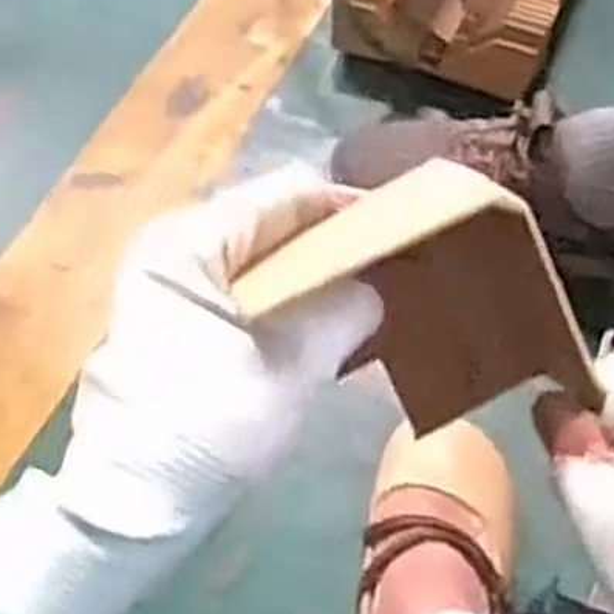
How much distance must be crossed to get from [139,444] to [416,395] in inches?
4.10

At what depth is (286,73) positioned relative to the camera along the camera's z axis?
3.290 feet

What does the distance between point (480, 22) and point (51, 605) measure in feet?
2.379

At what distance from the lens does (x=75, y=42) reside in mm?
1049

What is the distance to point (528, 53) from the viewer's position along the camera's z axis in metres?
0.939

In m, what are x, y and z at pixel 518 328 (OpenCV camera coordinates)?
(0.068, 0.006, 0.393)

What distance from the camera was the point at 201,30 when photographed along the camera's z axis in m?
1.026

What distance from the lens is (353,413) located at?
0.825 m

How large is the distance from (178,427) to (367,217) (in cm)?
8.3

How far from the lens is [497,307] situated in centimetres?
39.4

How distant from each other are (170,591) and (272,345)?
50.1 cm

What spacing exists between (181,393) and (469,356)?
0.108 metres

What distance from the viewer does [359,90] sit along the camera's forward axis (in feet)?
3.331

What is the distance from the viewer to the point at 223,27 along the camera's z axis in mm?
1025

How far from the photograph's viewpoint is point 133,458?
327mm

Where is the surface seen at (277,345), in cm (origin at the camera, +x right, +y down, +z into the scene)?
(-0.8, 1.0, 33.0)

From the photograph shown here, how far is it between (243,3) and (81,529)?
0.790m

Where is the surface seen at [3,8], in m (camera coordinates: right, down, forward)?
(-0.276, -0.271, 1.074)
